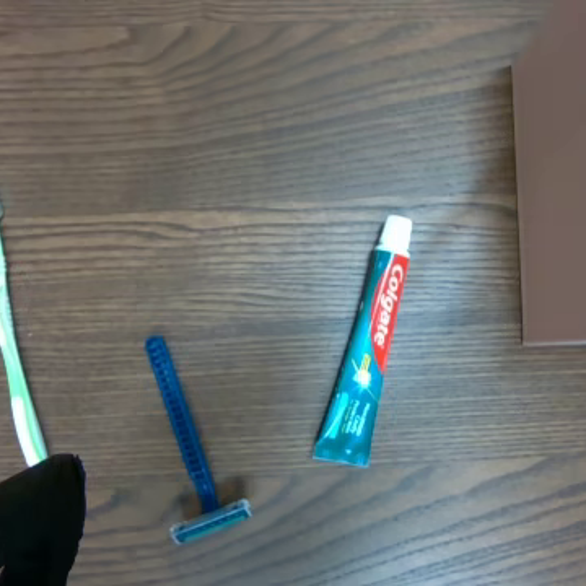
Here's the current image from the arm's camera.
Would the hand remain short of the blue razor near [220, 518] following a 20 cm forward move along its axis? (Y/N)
N.
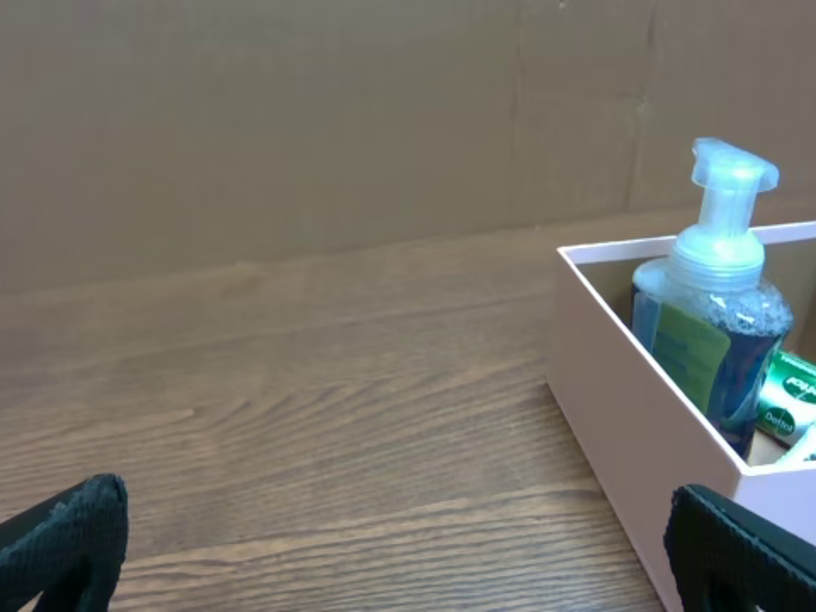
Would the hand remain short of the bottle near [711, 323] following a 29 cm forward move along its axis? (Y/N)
N.
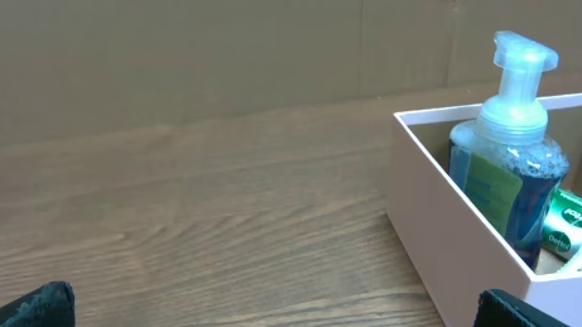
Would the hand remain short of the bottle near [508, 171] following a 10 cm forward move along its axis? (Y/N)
Y.
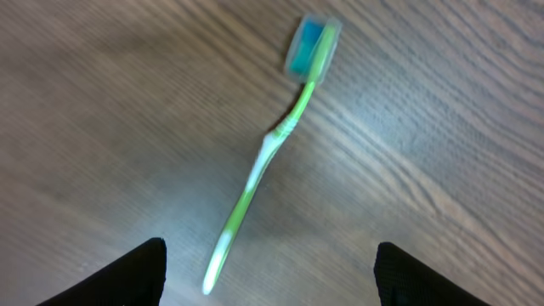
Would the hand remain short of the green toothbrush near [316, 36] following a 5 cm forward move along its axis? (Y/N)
Y.
